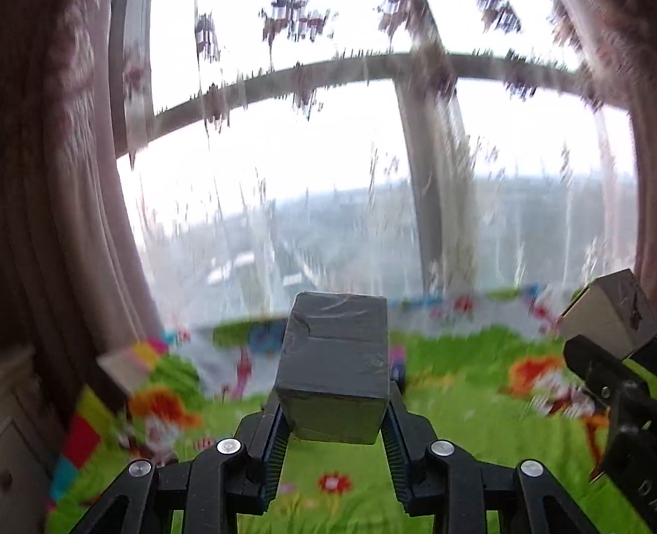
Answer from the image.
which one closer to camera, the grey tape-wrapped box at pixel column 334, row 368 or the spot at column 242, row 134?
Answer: the grey tape-wrapped box at pixel column 334, row 368
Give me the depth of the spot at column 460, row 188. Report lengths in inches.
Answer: 22.5 inches
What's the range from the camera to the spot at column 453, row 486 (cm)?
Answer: 5.5 centimetres
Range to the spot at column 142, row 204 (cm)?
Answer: 58.4 centimetres
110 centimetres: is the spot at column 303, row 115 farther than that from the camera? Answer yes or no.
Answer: no
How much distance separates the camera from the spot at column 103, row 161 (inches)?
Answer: 17.6 inches
